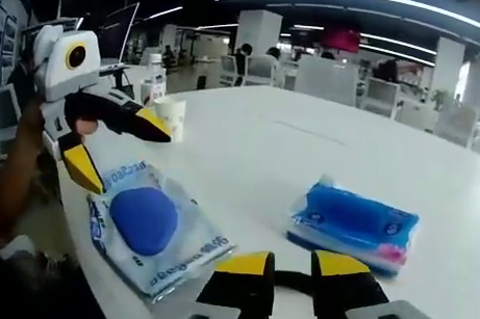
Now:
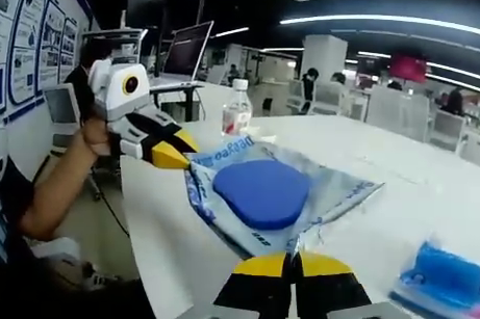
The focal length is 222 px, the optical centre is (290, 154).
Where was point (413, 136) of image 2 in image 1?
[343, 101]
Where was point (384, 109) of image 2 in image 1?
[314, 77]
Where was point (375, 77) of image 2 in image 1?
[310, 49]
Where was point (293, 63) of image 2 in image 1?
[227, 40]
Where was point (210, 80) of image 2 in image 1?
[143, 62]
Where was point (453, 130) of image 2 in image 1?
[388, 96]
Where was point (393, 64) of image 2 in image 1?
[326, 36]
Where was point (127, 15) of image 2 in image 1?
[63, 4]
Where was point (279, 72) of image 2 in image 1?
[214, 49]
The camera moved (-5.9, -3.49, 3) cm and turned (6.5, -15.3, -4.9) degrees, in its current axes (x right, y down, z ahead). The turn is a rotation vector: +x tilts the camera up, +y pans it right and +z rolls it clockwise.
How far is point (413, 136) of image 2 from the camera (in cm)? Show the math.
Same point in image 1: (343, 101)
Lens distortion: too large to triangulate
Depth: about 144.7 cm
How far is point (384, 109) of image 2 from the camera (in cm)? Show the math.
Same point in image 1: (314, 77)
Lens distortion: too large to triangulate
Depth: about 150.5 cm
